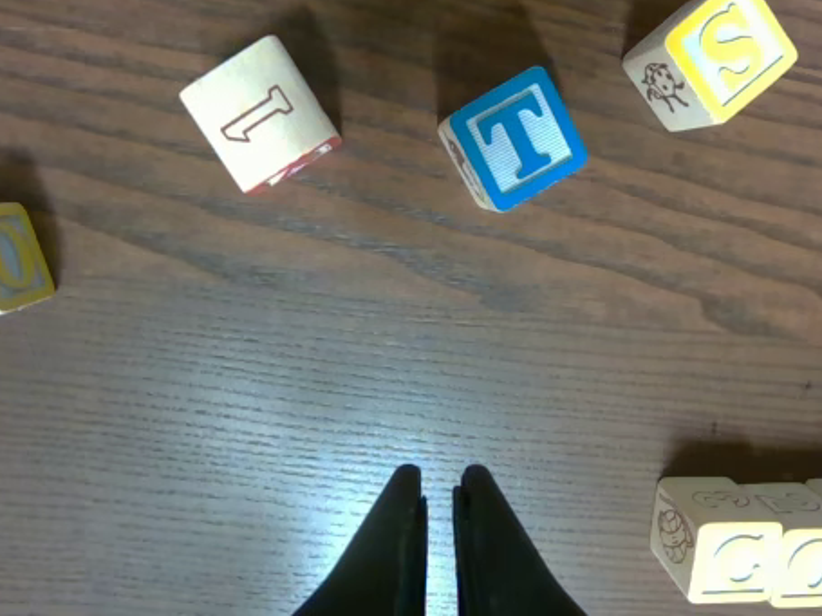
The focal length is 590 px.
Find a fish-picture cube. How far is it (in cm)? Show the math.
Location: (510, 136)
Edge pixels: (486, 93), (542, 190)
Apparent size = sqrt((542 - 486)^2 + (190 - 93)^2) = 112 px
True size: about 3.0 cm
Depth = focal length * true size / apparent size = 590 * 3.0 / 112 = 15.8 cm
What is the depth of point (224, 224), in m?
0.19
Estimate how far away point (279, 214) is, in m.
0.19
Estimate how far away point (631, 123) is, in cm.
19.2
